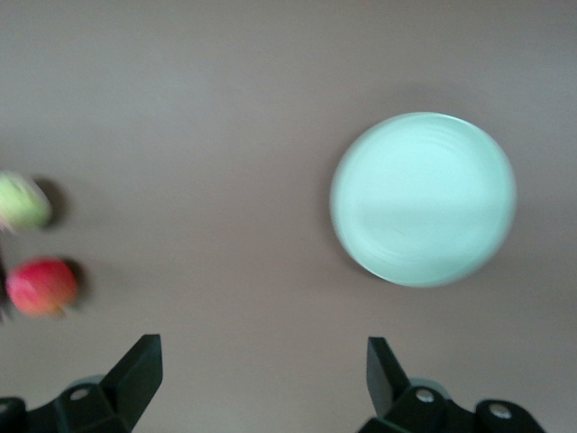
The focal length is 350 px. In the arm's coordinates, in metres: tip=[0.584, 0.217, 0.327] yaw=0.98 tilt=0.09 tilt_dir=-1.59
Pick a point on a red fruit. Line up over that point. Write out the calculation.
Red fruit: pixel (41, 286)
Spot straight below the gripper: (299, 221)
Gap right in the picture ≈ -0.342 m
Gap up in the picture ≈ -0.075 m
Picture right, in the arm's axes = (cos(yaw), sin(yaw)) = (cos(0.98), sin(0.98)) = (0.557, 0.830)
Picture up, in the arm's axes = (-sin(yaw), cos(yaw)) = (-0.830, 0.557)
Move = gap right · picture right + gap up · picture up = -0.342 · (0.557, 0.830) + (-0.075) · (-0.830, 0.557) = (-0.128, -0.326) m
Goal = tip + move = (0.584, 0.217) + (-0.128, -0.326) = (0.456, -0.109) m
Distance to move = √((-0.128)² + (-0.326)²) = 0.350 m
Already lined up (within 0.02 m)? 0.350 ≥ 0.02, so no
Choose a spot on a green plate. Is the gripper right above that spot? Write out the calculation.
Green plate: pixel (424, 188)
Spot straight below the gripper: (299, 221)
Gap right in the picture ≈ 0.167 m
Gap up in the picture ≈ 0.044 m
Picture right, in the arm's axes = (cos(yaw), sin(yaw)) = (cos(0.98), sin(0.98)) = (0.557, 0.830)
Picture up, in the arm's axes = (-sin(yaw), cos(yaw)) = (-0.830, 0.557)
Move = gap right · picture right + gap up · picture up = 0.167 · (0.557, 0.830) + 0.044 · (-0.830, 0.557) = (0.056, 0.163) m
Goal = tip + move = (0.584, 0.217) + (0.056, 0.163) = (0.640, 0.380) m
Distance to move = √(0.056² + 0.163²) = 0.172 m
Lined up (within 0.02 m)? 0.172 ≥ 0.02, so no
